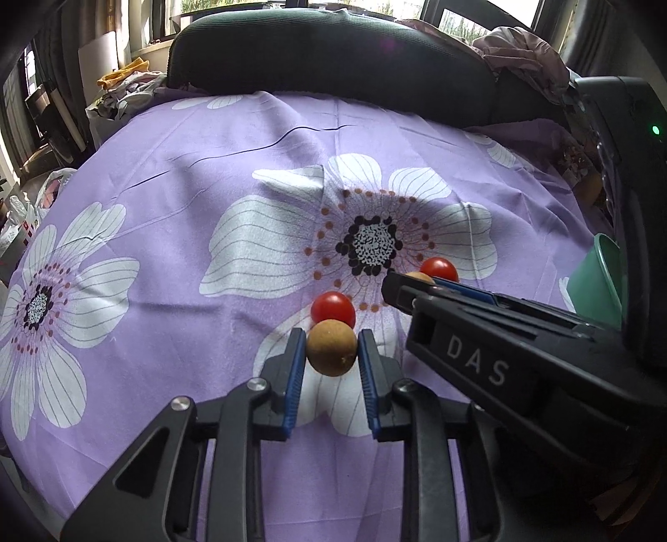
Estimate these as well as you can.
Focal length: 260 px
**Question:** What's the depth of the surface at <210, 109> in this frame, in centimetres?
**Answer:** approximately 30.8 centimetres

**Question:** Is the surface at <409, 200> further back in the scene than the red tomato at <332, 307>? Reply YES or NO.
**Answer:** YES

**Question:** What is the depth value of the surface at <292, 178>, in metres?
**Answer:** approximately 0.187 metres

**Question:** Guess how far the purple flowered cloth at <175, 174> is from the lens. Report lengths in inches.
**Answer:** approximately 8.3 inches

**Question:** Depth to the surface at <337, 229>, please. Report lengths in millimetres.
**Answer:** approximately 175 millimetres

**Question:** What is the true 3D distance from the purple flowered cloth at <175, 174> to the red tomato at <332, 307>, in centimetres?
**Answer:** approximately 21.3 centimetres

